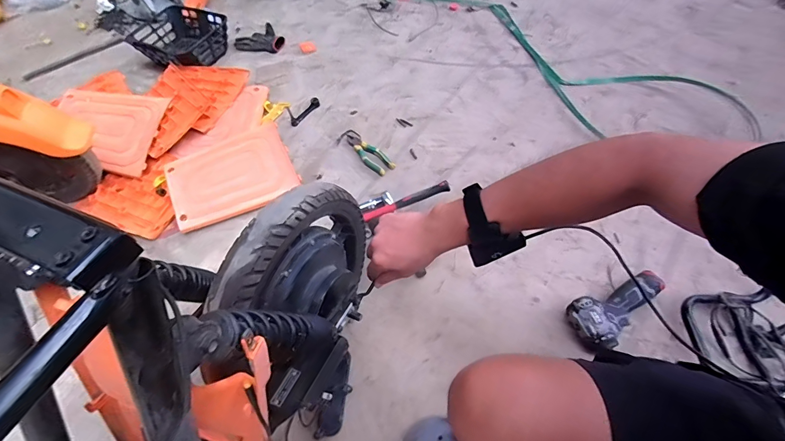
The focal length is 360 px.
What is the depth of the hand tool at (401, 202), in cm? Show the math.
Edge pixels: (362, 213), (448, 181)
Real span across the view ~ 22.3 cm
Span in pixels = sqrt((448 - 362)**2 + (213 - 181)**2) = 92 px
Depth = focal length * real span / span in pixels = 360 * 22.3 / 92 = 87.3 cm
